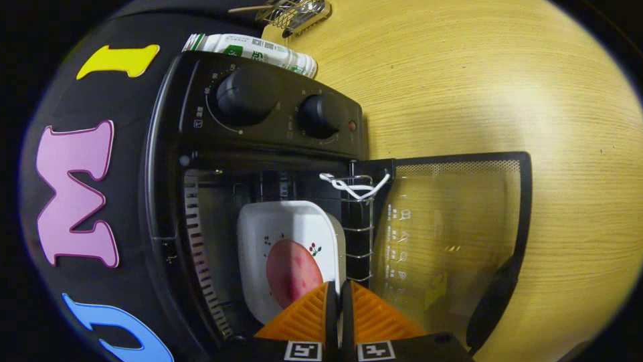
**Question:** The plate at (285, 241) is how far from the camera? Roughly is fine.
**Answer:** 0.19 m

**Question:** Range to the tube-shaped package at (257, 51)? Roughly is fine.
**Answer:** 0.22 m

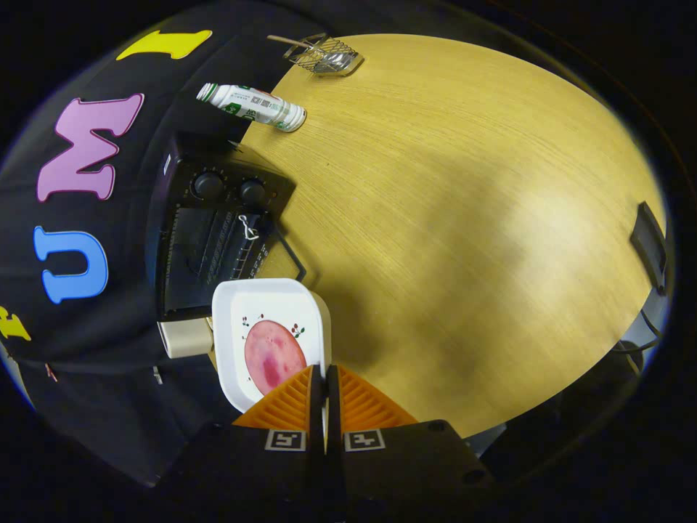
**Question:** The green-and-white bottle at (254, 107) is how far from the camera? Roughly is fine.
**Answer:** 0.27 m

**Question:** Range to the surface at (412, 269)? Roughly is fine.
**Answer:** 0.26 m

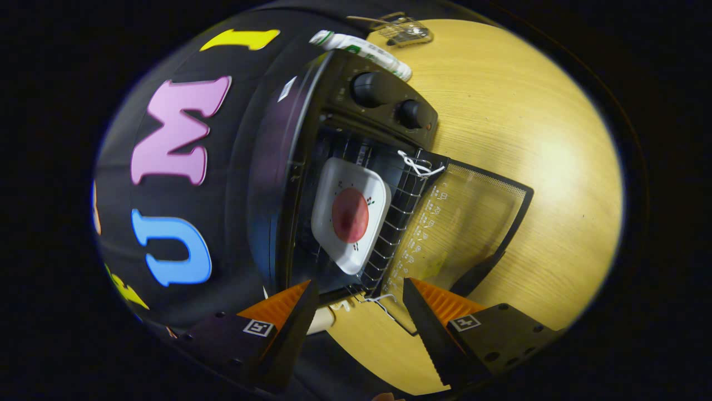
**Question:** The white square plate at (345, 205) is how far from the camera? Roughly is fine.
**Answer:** 0.25 m

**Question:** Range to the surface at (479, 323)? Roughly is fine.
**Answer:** 0.06 m

